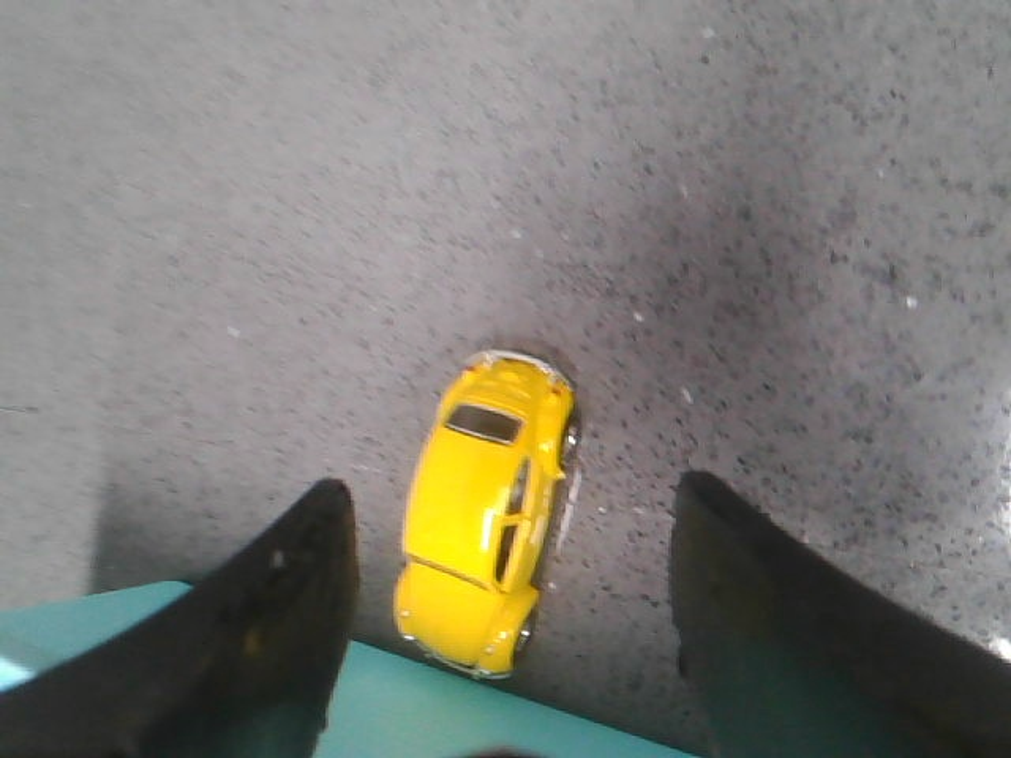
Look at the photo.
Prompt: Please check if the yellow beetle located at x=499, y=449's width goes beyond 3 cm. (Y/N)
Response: Y

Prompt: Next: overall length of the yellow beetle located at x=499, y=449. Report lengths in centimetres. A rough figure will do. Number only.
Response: 11

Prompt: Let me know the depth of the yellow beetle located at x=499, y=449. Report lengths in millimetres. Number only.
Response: 243

